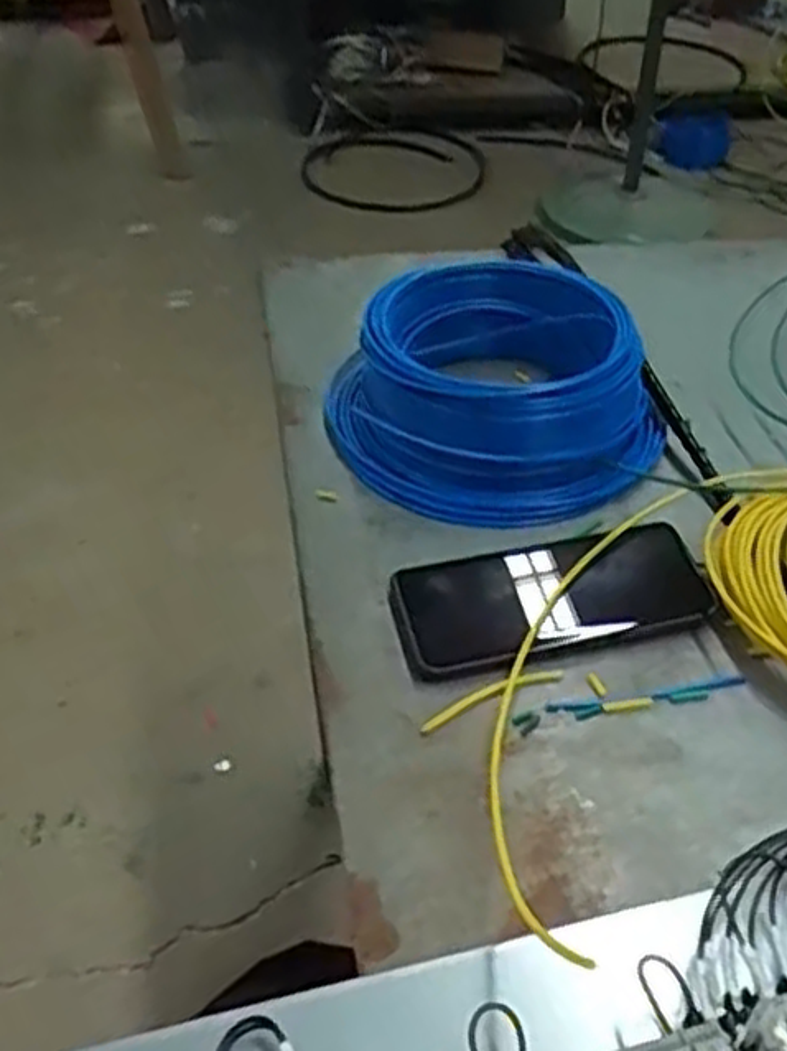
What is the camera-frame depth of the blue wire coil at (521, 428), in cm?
65.8
